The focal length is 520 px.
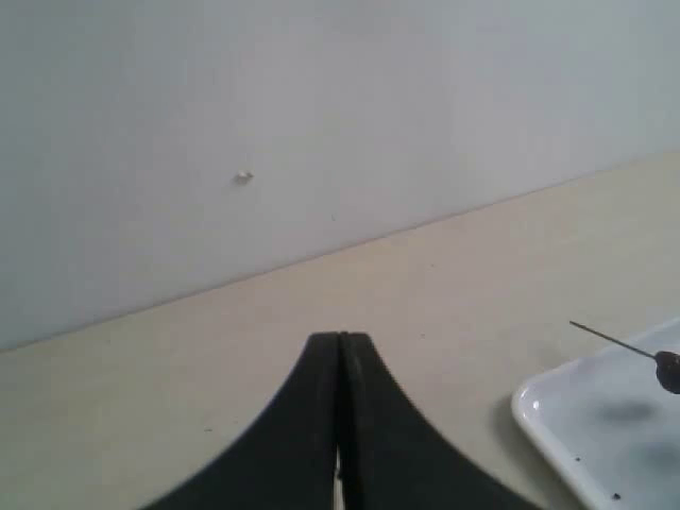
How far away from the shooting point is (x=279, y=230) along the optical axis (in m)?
0.63

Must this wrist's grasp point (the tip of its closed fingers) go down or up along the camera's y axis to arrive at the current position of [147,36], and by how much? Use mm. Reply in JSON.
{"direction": "up", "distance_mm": 220}

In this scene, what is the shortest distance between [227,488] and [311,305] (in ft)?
1.65

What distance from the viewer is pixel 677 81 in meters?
0.66

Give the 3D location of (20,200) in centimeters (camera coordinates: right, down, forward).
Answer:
(-33.1, -3.2, 55.2)

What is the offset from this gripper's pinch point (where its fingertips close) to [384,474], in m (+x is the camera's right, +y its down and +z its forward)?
(0.004, -0.002, -0.054)

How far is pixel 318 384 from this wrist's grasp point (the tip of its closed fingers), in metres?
0.03

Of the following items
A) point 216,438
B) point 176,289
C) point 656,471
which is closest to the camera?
point 656,471

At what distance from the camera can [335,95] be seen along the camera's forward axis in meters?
0.57

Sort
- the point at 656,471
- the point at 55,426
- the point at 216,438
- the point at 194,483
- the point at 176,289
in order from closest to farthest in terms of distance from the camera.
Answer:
the point at 194,483, the point at 656,471, the point at 216,438, the point at 55,426, the point at 176,289

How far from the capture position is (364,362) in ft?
0.33

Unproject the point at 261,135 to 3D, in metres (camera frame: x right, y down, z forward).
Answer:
(-0.084, -0.105, 0.575)

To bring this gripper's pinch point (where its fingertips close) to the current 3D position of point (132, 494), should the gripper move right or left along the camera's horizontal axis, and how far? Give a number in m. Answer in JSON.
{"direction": "left", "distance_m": 0.154}

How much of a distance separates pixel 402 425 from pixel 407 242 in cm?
56.6

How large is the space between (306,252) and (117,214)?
22.1 centimetres

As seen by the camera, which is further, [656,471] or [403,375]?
[403,375]

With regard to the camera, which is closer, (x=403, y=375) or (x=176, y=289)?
(x=403, y=375)

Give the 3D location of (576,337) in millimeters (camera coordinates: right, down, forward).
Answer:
(197, 88, 436)

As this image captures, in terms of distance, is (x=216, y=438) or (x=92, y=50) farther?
(x=92, y=50)

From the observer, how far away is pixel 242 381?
477 mm

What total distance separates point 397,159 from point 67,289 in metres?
0.41

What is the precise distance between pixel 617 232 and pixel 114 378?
54.0 centimetres

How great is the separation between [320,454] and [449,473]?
0.056 feet

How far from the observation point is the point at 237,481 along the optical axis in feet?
0.21

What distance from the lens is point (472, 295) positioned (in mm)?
516

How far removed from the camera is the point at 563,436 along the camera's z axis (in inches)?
13.95

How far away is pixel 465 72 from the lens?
1.951 ft
